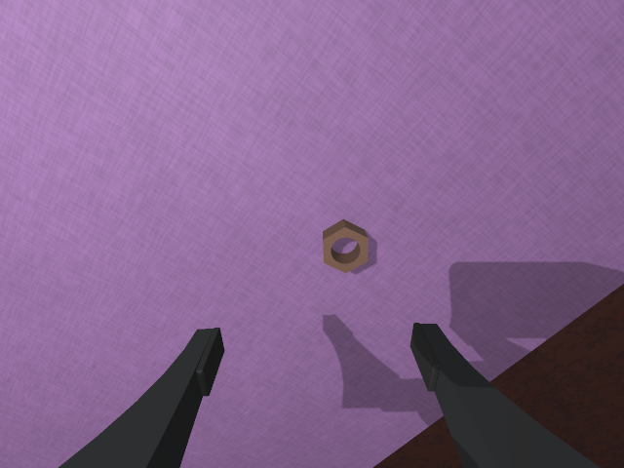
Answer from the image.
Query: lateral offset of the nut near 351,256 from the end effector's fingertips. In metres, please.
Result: right by 0.022 metres
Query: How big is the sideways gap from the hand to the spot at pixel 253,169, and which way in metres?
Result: left by 0.035 metres
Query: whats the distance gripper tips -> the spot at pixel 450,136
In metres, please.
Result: 0.126 metres
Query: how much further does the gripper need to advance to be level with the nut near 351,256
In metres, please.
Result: 0.073 metres
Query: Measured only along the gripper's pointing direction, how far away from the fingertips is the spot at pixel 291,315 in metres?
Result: 0.079 metres
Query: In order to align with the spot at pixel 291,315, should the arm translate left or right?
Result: left
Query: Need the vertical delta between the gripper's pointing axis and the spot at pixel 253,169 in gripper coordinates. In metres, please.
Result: up by 0.043 metres
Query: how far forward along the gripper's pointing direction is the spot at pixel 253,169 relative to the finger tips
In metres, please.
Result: 0.084 metres
